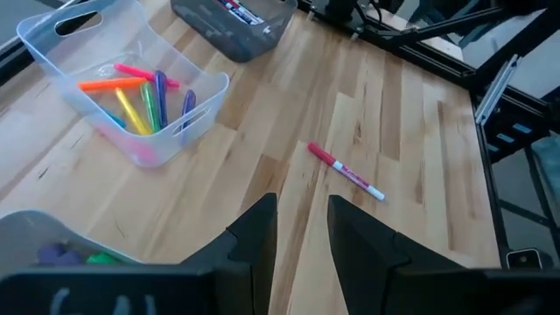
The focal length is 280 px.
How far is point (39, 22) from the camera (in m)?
0.32
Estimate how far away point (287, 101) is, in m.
0.47
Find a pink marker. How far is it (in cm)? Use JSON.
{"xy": [318, 151], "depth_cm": 42.6}
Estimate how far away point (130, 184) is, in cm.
32.4
